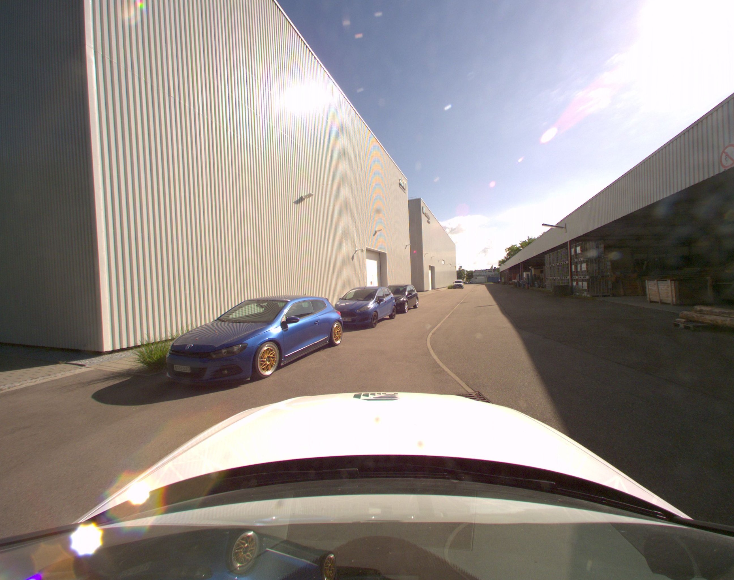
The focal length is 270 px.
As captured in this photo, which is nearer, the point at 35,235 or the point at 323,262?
the point at 35,235

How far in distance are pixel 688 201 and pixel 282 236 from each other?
21.1m

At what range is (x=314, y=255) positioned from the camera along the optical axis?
14.9 meters

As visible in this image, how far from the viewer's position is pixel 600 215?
14.5 metres

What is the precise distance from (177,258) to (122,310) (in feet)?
6.40

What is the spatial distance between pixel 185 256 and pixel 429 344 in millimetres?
7668

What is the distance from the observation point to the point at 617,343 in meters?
5.62

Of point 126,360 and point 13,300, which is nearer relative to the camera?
point 126,360

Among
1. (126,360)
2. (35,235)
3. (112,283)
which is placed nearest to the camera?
(126,360)

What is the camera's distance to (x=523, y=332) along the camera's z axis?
24.2 ft

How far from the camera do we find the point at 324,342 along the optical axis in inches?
262

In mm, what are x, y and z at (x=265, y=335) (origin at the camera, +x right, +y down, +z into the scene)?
(-1873, 825, 4839)

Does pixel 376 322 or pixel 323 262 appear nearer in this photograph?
pixel 376 322

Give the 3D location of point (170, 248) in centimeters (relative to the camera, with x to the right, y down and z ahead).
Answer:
(-587, -115, 801)

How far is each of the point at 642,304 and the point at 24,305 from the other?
2166 centimetres

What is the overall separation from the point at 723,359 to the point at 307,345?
703 centimetres

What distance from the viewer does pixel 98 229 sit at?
6459 mm

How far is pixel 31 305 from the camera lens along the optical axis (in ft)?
25.7

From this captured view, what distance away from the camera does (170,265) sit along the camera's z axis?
7.95 meters

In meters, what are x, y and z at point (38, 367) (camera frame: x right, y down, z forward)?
(-7.16, 1.68, 5.89)

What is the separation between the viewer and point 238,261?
10.3 meters

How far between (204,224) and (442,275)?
190 feet

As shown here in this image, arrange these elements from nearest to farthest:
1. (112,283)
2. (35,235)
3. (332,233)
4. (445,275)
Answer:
(112,283)
(35,235)
(332,233)
(445,275)
